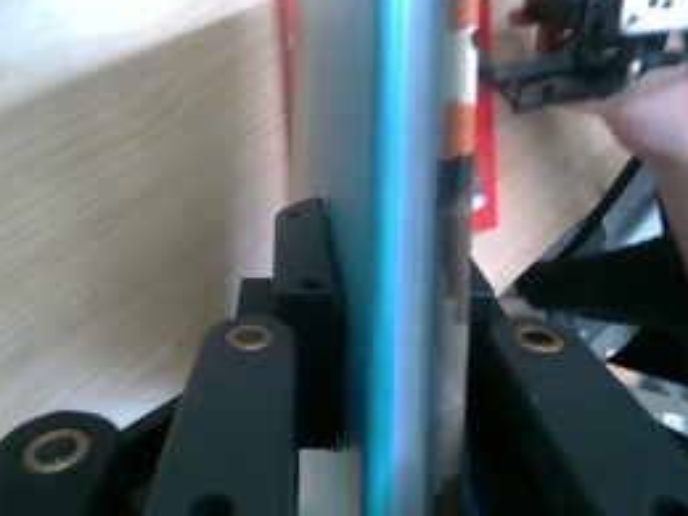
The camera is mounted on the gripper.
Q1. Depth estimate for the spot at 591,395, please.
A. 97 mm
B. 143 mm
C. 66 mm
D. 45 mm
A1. C

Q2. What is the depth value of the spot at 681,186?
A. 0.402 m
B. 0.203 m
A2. A

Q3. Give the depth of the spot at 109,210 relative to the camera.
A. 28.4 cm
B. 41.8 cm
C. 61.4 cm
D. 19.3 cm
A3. A

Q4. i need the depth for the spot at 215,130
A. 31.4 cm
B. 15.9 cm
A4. A

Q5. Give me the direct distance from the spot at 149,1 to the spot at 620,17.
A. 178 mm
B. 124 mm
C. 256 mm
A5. C

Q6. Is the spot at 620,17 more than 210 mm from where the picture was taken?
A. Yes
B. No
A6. A

